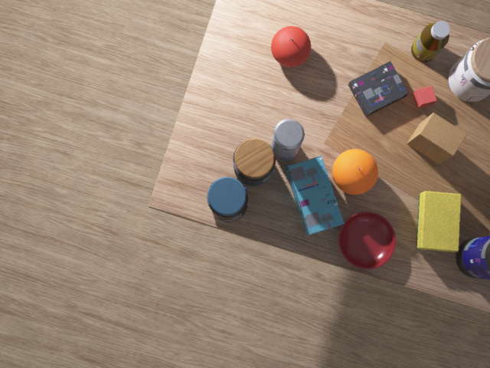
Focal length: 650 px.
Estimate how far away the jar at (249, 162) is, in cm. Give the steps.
Physical span ≈ 7.4 cm
Edge pixels: (233, 162), (275, 162)
Span in the image = 275 - 233 = 42 px
Depth = focal length · physical span / span in the image = 650 · 7.4 / 42 = 114.5 cm
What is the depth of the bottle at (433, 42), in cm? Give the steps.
Physical span ≈ 4.8 cm
Edge pixels: (421, 32), (440, 49)
Span in the image = √((440 - 421)² + (49 - 32)²) = 25 px
Depth = focal length · physical span / span in the image = 650 · 4.8 / 25 = 124.8 cm
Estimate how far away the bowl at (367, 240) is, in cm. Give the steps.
Physical span ≈ 10.7 cm
Edge pixels: (367, 211), (367, 269)
Span in the image = 269 - 211 = 58 px
Depth = focal length · physical span / span in the image = 650 · 10.7 / 58 = 119.9 cm
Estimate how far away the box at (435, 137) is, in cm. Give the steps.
Physical span ≈ 8.4 cm
Edge pixels: (417, 126), (455, 151)
Span in the image = √((455 - 417)² + (151 - 126)²) = 45 px
Depth = focal length · physical span / span in the image = 650 · 8.4 / 45 = 121.3 cm
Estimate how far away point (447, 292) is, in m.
1.214
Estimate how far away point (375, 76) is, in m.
1.236
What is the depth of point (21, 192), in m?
2.083
